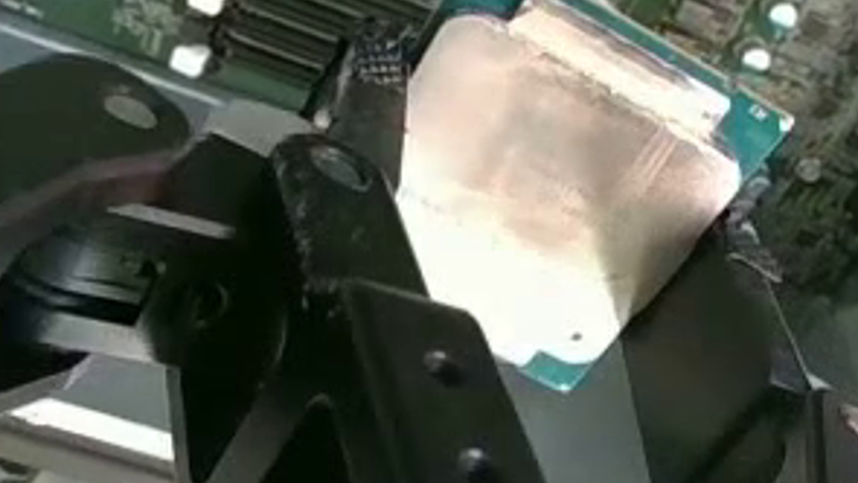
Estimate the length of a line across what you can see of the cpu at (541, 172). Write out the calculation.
Physical span ≈ 4.1 cm
Edges: (408, 86), (679, 261)
Apparent span = √((679 - 408)² + (261 - 86)²) = 323 px
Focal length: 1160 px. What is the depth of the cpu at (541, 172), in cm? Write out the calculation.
Depth = focal length · physical span / apparent span = 1160 · 4.1 / 323 = 14.7 cm
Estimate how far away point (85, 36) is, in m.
0.34
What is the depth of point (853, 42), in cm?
33.4
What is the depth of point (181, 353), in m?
0.11
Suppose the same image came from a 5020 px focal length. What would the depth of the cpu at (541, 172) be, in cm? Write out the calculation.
Depth = focal length · physical span / apparent span = 5020 · 4.1 / 323 = 63.7 cm
